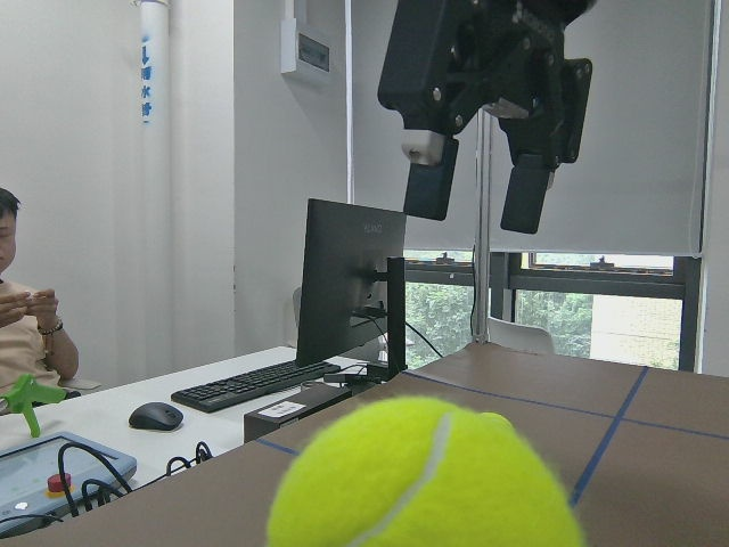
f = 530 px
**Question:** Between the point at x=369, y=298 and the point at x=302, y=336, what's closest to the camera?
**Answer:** The point at x=302, y=336

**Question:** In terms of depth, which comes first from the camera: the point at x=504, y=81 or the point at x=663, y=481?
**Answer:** The point at x=504, y=81

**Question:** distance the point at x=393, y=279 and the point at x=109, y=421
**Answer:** Around 25.7 inches

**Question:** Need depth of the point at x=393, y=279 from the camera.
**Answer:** Around 46.5 inches

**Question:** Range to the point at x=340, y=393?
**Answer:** Around 41.8 inches

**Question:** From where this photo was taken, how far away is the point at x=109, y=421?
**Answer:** Around 41.8 inches

